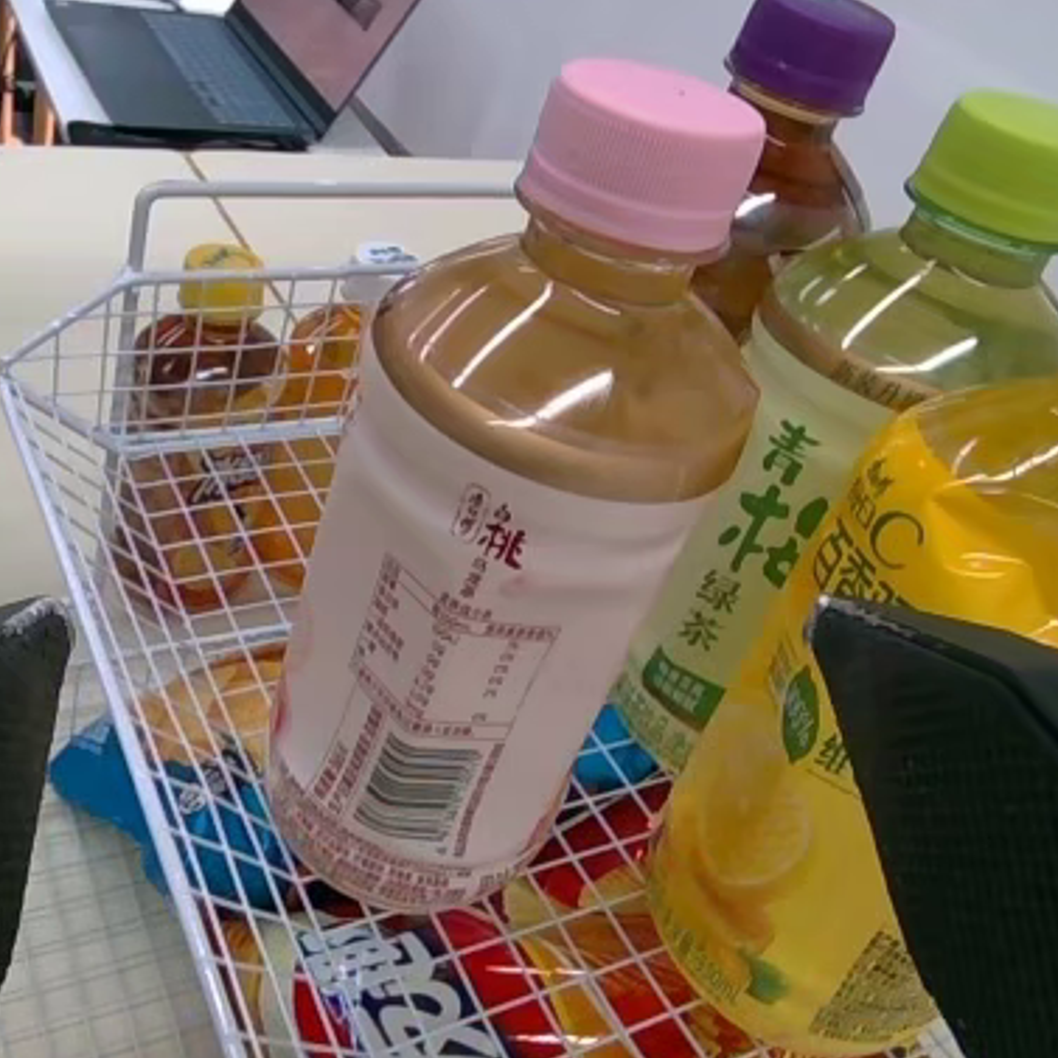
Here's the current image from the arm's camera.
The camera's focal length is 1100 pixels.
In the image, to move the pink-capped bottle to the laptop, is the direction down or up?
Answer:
up
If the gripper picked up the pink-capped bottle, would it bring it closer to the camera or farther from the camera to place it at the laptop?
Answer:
farther
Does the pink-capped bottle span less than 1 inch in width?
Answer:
no
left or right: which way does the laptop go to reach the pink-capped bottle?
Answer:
right
